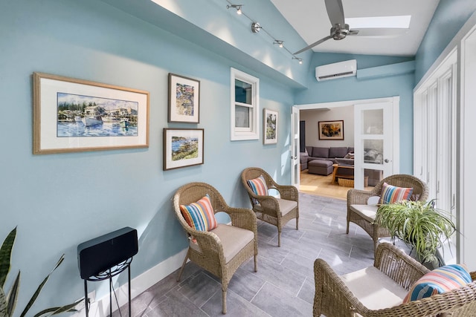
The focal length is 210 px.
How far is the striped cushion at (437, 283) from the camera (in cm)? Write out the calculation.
Edges: (403, 301), (471, 278)
Actual size ≈ 31.1 cm
Apparent size = √((471 − 403)² + (301 − 278)²) = 72 px
Distance from the camera = focal length × actual size / apparent size = 210 × 31.1 / 72 = 90.7 cm
